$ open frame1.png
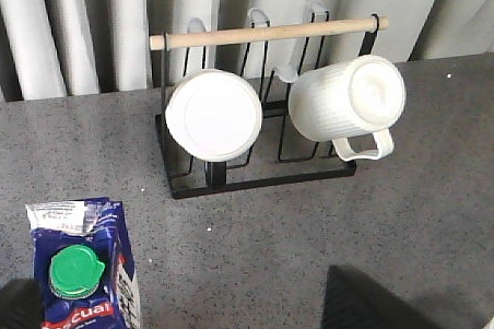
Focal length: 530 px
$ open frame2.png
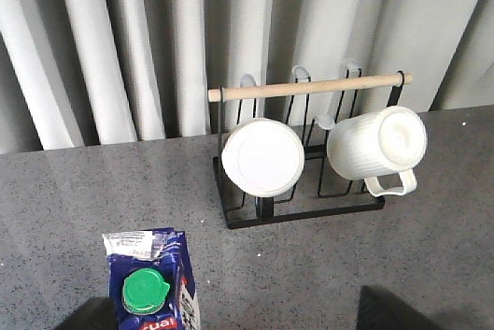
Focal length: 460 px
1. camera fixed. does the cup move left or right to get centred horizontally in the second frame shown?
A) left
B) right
A)
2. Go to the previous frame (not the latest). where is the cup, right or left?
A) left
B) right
B)
